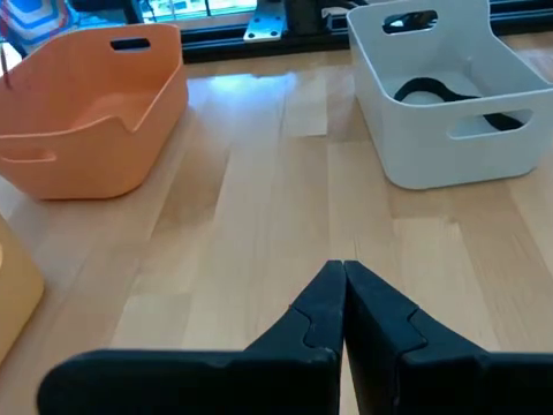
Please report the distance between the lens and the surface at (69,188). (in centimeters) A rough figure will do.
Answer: 33 cm or so.
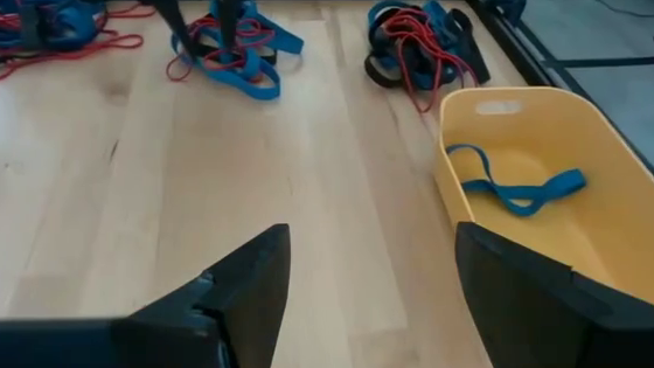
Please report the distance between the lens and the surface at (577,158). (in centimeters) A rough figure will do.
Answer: 34 cm or so.
